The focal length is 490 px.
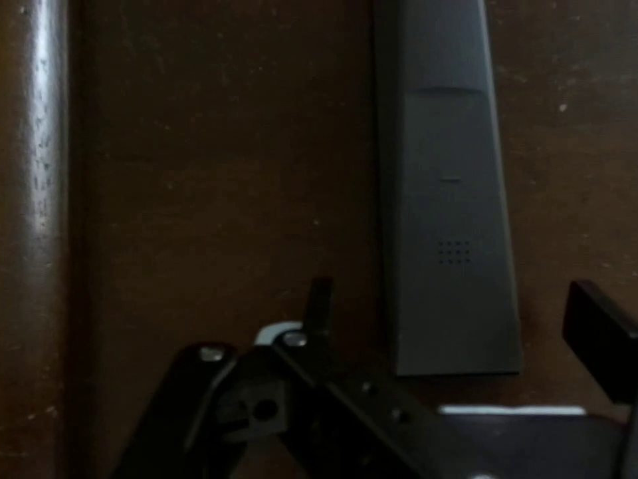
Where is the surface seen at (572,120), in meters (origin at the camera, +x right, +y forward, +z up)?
(0.103, 0.191, 0.049)

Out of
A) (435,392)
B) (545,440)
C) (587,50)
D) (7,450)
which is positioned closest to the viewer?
(545,440)

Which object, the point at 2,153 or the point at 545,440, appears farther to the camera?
the point at 2,153

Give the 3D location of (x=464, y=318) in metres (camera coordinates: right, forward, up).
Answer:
(0.049, 0.160, -0.027)

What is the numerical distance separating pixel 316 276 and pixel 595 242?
109 mm

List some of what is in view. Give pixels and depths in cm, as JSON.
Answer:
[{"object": "gray remote control", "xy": [450, 199], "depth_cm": 16.6}]

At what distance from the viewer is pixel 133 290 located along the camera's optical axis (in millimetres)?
180

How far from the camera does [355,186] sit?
7.33 inches

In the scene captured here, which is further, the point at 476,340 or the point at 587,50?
the point at 587,50

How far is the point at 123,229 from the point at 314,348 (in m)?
0.101

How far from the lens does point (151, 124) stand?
0.192 metres

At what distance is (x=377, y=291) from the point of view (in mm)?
178

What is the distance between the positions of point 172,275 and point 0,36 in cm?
9.8

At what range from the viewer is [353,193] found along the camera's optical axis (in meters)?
0.186

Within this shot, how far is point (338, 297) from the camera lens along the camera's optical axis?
17.8 centimetres

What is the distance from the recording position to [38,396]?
0.156 meters

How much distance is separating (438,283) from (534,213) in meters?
0.054

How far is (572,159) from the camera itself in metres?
0.188
